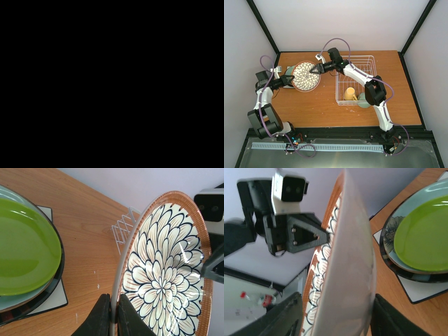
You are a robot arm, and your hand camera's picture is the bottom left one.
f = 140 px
(1) How far away does the rack at (121, 231) sit from the point where this was shot? A rough figure will do. Use a full sentence.
Solution: From where the picture was taken, the rack at (121, 231) is about 0.53 m away.
(2) Give the depth of the floral plate at (164, 273) relative to the camera. A rough figure will do. Answer in a sentence.
Solution: The distance between the camera and the floral plate at (164, 273) comes out to 0.17 m.
(3) Quick one: depth of the point at (213, 317)? A rough figure will do. Use a full sentence.
Solution: The point at (213, 317) appears at a camera distance of 0.78 m.
(4) Tell me if the point at (199, 253) is beyond 0.4 m from the camera.
Solution: No.
(5) does the point at (124, 212) sit further than 1 m away from the lens
Solution: No.
(6) Find how much deeper the point at (119, 187) is than the point at (150, 222) in this image. A rough figure will do. Use a full sentence.
Solution: Behind the point at (150, 222), at a greater camera distance, sits the point at (119, 187), by 0.46 m.
